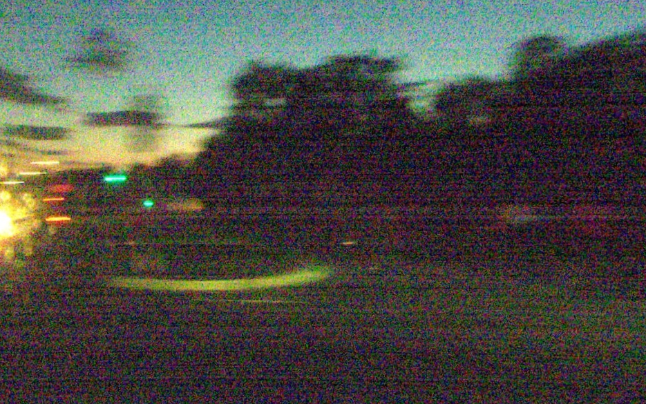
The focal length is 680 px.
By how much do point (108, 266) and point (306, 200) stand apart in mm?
40413

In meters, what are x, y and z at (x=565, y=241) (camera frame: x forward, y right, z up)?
(25.31, 8.39, -1.35)

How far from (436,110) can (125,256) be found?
186 ft

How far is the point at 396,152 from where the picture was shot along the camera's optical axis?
140 feet

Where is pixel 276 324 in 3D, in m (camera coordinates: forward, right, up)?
(8.38, -0.59, -1.47)

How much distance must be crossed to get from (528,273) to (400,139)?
28.5 metres

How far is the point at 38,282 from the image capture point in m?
12.7

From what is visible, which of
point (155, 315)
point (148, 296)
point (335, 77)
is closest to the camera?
point (155, 315)

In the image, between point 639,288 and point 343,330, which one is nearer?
point 343,330

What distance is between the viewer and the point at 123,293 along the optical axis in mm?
10942

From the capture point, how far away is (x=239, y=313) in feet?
30.1

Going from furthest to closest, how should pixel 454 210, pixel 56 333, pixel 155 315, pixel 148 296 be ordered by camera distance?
pixel 454 210, pixel 148 296, pixel 155 315, pixel 56 333

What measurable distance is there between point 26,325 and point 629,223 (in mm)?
24851

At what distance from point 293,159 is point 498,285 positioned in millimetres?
39682

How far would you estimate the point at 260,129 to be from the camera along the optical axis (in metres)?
59.2

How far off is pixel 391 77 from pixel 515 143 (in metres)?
19.4

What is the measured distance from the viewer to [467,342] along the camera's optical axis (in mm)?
7779

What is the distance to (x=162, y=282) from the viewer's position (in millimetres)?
11605

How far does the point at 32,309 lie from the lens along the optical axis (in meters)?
9.31

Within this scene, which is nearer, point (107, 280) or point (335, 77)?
point (107, 280)

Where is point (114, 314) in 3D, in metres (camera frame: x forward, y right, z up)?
(8.98, -2.86, -1.49)

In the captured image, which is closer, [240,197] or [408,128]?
[408,128]

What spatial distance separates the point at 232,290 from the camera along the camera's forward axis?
11.3 metres
